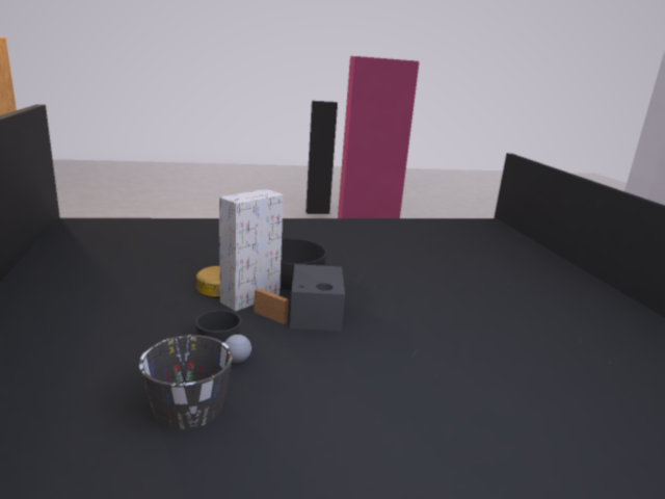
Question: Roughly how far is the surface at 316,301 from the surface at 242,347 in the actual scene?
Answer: roughly 16.5 cm

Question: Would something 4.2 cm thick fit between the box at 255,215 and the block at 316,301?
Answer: no

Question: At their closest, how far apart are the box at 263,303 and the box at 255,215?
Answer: roughly 2.3 cm

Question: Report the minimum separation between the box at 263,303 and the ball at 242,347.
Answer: roughly 11.4 cm

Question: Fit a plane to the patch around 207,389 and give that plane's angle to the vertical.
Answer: roughly 10°

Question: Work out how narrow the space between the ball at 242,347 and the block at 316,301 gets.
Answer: roughly 11.0 cm

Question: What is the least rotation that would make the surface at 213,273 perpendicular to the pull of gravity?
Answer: roughly 0°

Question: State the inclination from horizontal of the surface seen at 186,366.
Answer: roughly 80°

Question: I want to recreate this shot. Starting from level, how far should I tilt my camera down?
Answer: roughly 21°

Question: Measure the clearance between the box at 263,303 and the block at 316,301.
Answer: roughly 0.6 cm

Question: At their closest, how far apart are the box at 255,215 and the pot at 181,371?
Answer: roughly 21.5 cm

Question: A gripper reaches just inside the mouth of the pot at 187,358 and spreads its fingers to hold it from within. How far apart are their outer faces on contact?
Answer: roughly 10.7 cm

